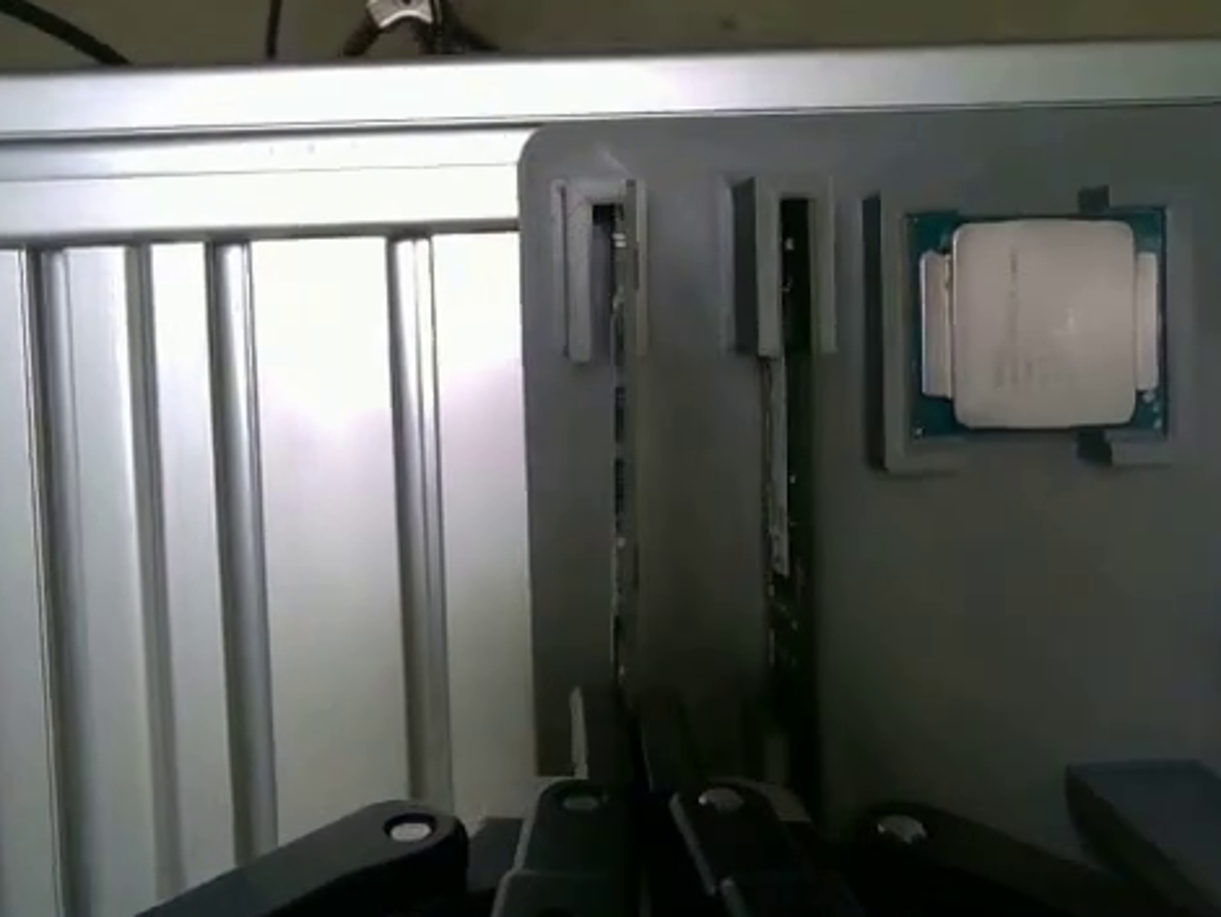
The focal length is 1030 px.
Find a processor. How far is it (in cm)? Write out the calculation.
Pixel: (1043, 328)
Endpoints: (913, 326), (1162, 320)
Span in the image = √((1162 − 913)² + (326 − 320)²) = 249 px
Real span ≈ 5.1 cm
Depth = focal length × real span ÷ span in the image = 1030 × 5.1 ÷ 249 = 21.1 cm
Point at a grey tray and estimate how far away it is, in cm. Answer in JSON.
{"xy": [1017, 640], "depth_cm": 21.8}
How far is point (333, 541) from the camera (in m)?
0.227
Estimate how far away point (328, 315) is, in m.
0.225
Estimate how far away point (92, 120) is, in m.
0.220
